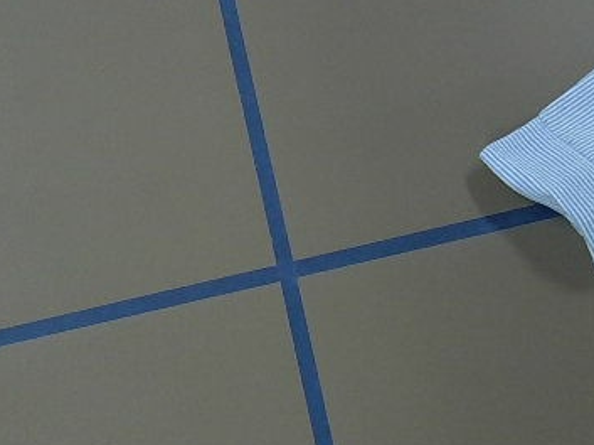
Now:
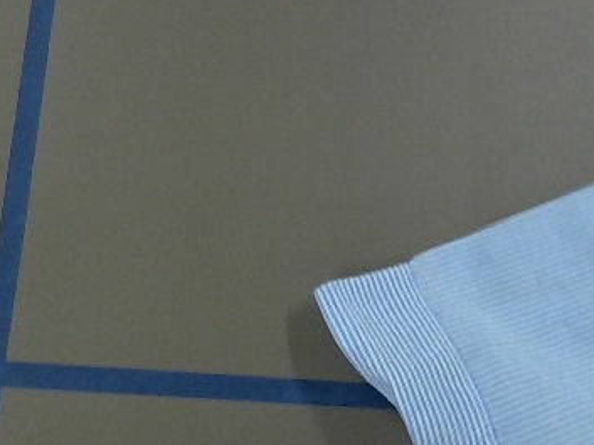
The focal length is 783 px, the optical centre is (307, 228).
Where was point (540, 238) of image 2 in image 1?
out of view
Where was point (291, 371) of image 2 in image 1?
[480, 213]
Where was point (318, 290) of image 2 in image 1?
[482, 153]
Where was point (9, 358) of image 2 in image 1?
[295, 258]
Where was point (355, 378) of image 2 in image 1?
[525, 203]
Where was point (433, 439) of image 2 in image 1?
[591, 221]
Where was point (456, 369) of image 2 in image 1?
[593, 173]
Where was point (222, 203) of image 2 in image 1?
[396, 117]
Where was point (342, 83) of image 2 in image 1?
[450, 8]
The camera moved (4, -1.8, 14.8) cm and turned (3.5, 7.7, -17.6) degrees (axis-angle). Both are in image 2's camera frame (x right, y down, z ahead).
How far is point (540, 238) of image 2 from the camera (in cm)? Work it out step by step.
Match in image 1: out of view, so can't triangulate
Depth ≈ 34.1 cm
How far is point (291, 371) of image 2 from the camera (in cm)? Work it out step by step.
Match in image 1: (480, 213)
Lens distortion: small
Corrected for the turn = (480, 213) rotated by (-3.5, -7.7, 17.6) degrees = (363, 296)
Parallax in y = 296 - 371 = -75 px
Pixels from centre = 296 - 228 = 68 px
Depth = (focal length * move down - pixels from centre * move ahead) / parallax = (783 * (-1.8) - 68 * 14.8) / (-75) = (-1409.4 - 1006.4) / (-75) = -2415.8 / (-75) = 32.2 cm
